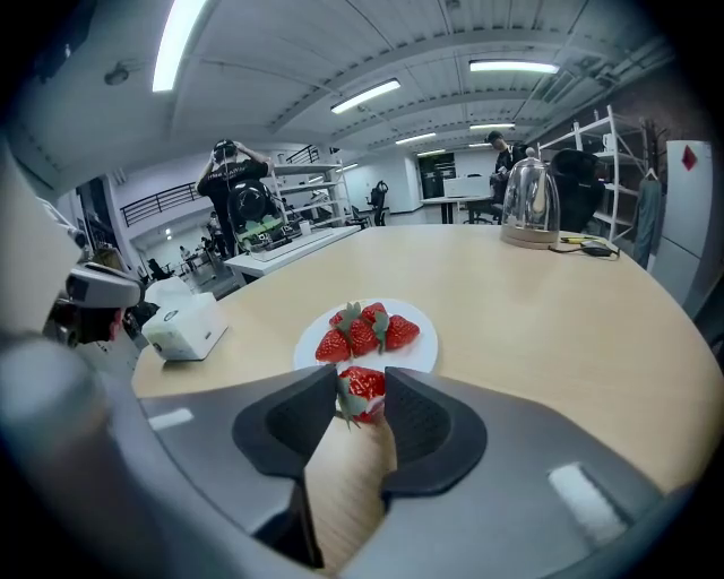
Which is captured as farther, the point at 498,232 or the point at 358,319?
the point at 498,232

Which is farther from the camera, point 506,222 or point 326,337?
point 506,222

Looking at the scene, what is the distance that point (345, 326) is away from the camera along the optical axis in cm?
16.3

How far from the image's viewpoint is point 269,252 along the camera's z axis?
64.5 cm

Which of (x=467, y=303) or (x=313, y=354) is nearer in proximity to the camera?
(x=313, y=354)

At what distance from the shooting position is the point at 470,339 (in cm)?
15.4

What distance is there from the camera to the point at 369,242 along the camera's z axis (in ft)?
1.91

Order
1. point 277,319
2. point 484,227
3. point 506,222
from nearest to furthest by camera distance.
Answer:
point 277,319 → point 506,222 → point 484,227

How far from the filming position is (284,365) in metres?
0.17

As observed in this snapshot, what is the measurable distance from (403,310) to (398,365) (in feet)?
0.25

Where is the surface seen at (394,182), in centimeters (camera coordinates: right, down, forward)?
(103.1, -332.9, 512.1)

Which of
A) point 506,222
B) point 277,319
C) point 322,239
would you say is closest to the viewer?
point 277,319

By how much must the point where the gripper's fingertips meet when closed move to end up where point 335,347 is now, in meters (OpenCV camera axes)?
(-0.019, 0.007, 0.046)

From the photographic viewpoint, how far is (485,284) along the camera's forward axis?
230mm

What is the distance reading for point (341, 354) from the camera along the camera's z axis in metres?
0.15

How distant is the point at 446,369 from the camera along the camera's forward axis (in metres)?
0.14

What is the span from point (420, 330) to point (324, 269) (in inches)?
12.45

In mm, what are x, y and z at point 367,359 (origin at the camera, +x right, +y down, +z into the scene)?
(4, 74, 159)

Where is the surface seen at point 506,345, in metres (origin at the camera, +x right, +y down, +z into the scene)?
(0.141, 0.061, 0.134)

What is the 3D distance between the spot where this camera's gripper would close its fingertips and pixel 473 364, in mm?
111

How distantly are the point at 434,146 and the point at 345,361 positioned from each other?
6.55m

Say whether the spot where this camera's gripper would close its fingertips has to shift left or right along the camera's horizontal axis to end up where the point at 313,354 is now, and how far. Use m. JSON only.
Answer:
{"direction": "left", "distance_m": 0.045}

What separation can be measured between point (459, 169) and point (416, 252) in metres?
6.17

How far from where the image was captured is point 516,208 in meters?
0.31

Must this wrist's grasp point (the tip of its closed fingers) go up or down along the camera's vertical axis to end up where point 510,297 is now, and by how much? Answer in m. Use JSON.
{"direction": "up", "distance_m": 0.033}

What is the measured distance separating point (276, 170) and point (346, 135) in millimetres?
2315

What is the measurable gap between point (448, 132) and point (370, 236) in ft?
19.44
